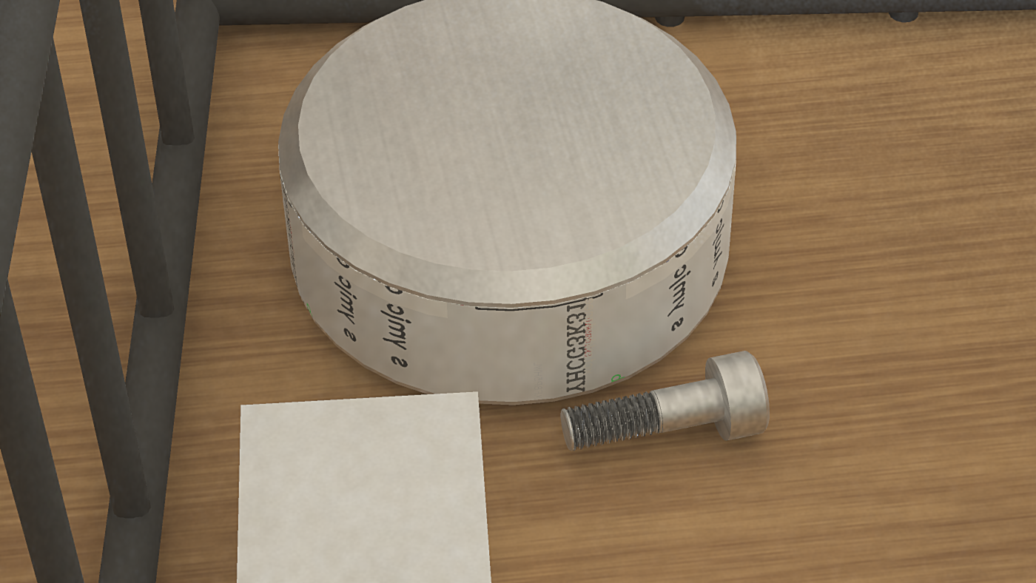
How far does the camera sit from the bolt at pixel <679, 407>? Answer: 40.9 cm
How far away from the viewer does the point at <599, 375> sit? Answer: 41.7 cm
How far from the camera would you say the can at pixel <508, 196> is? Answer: 41.1 cm
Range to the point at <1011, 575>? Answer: 39.6 cm
